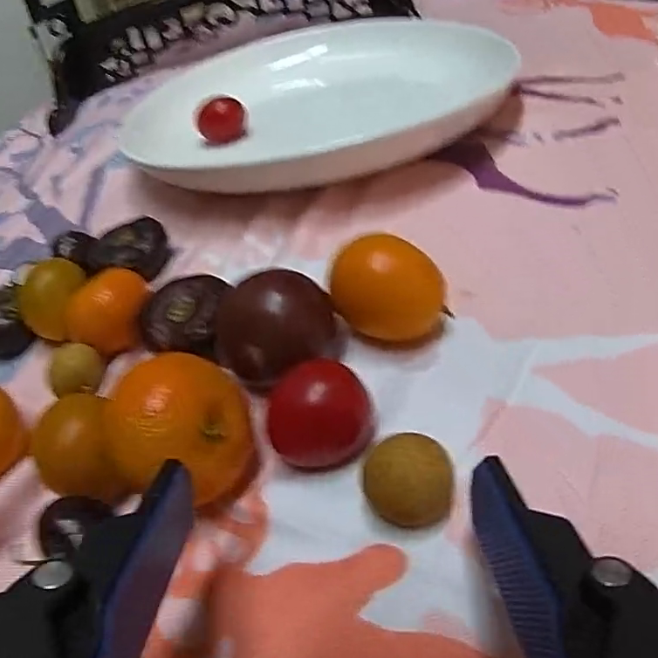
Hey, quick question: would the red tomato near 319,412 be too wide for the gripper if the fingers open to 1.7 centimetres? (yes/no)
Yes.
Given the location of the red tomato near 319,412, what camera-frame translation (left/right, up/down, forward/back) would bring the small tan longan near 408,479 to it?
Left by 2.2 centimetres, up by 1.5 centimetres, forward by 1.4 centimetres.
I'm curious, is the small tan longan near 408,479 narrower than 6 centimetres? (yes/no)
Yes.
